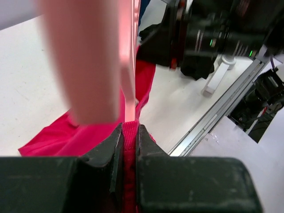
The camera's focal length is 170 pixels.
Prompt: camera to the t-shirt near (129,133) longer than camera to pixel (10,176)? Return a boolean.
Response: True

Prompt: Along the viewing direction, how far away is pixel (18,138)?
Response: The depth is 44.4 cm.

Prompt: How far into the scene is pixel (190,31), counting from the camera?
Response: Roughly 25.7 cm.

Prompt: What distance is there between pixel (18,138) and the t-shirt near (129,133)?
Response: approx 45.1 cm

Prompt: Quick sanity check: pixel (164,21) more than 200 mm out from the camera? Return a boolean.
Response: True

